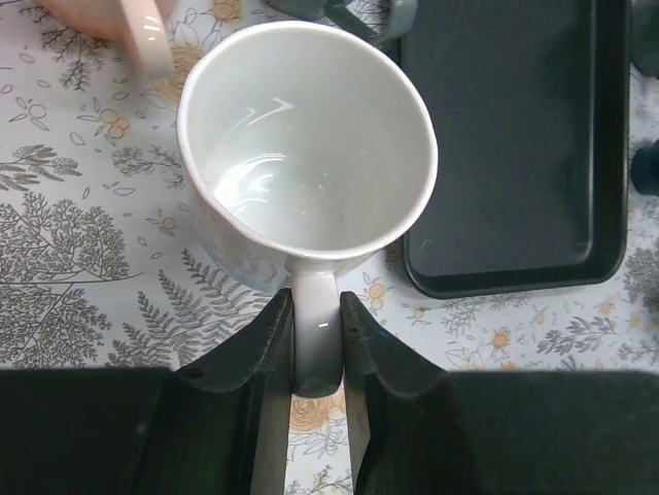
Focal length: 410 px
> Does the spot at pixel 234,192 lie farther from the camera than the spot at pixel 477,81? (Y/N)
N
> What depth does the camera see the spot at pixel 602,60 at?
About 0.372 metres from the camera.
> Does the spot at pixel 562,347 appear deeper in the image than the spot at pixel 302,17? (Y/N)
Y
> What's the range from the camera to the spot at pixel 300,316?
Close to 0.128 metres.
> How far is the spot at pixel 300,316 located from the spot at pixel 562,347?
Looks like 0.353 metres.
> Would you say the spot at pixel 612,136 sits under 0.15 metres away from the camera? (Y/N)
N
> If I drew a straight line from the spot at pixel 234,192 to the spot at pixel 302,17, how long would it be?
roughly 0.153 metres
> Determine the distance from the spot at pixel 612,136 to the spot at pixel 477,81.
Estimated: 0.149 metres.
